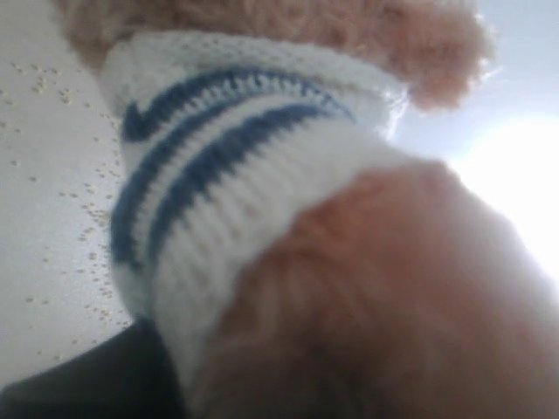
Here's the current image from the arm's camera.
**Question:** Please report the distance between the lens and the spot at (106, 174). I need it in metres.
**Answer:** approximately 0.205 m

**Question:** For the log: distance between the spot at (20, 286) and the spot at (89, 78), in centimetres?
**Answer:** approximately 9.1 cm

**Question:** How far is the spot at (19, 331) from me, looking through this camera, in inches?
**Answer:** approximately 6.6 in

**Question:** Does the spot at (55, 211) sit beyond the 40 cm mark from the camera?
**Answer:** nope

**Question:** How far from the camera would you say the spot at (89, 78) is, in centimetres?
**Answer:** approximately 19.1 cm

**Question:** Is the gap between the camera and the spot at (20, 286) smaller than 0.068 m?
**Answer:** nope

